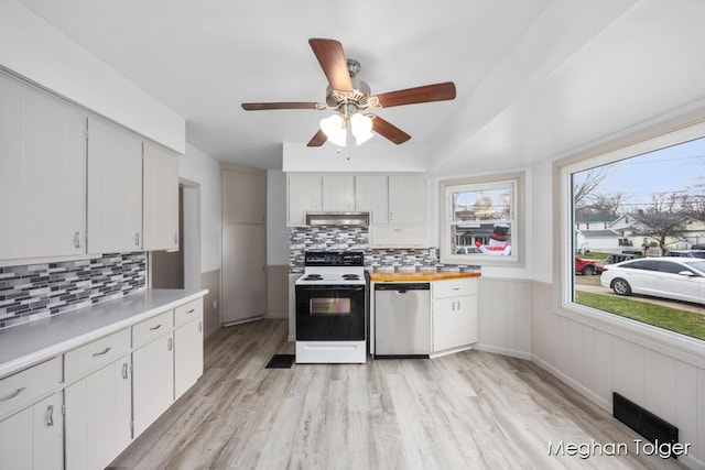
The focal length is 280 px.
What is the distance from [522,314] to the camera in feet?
10.4

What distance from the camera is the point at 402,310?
3082 mm

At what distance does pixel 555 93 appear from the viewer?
1.51 metres

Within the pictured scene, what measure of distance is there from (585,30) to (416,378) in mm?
2724

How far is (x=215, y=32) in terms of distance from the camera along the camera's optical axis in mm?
1520

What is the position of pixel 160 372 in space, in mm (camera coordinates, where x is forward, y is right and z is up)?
(1941, -1330, -953)

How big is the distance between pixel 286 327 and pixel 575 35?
4.13 metres

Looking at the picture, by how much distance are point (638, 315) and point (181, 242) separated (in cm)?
487

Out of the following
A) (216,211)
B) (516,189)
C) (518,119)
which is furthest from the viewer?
(216,211)

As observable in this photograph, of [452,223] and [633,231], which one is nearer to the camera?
[633,231]

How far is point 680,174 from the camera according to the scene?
185 cm

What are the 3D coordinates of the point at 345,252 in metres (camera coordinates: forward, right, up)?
(3.63, -0.09, -0.23)

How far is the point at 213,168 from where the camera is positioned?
3.91 meters

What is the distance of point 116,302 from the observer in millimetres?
2127

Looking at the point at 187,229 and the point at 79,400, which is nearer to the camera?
the point at 79,400

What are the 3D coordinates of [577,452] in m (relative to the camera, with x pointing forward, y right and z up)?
(1.78, 1.43, -1.39)

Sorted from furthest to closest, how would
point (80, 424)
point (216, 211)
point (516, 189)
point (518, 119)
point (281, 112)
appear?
point (216, 211) → point (516, 189) → point (281, 112) → point (518, 119) → point (80, 424)

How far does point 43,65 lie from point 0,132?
1.45 ft

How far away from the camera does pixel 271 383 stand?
102 inches

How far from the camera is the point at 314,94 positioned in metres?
2.16

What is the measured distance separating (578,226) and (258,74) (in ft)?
9.97

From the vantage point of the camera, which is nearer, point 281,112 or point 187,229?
point 281,112

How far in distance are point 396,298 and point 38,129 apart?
2.93 metres
